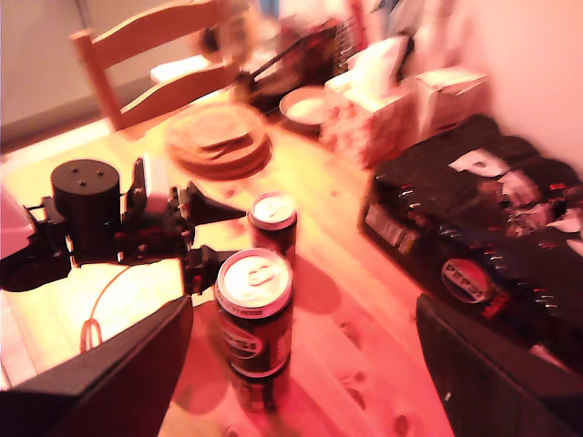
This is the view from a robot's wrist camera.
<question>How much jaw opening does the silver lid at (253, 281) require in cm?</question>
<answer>5.9</answer>
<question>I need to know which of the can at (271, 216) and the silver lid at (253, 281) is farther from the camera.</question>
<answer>can</answer>
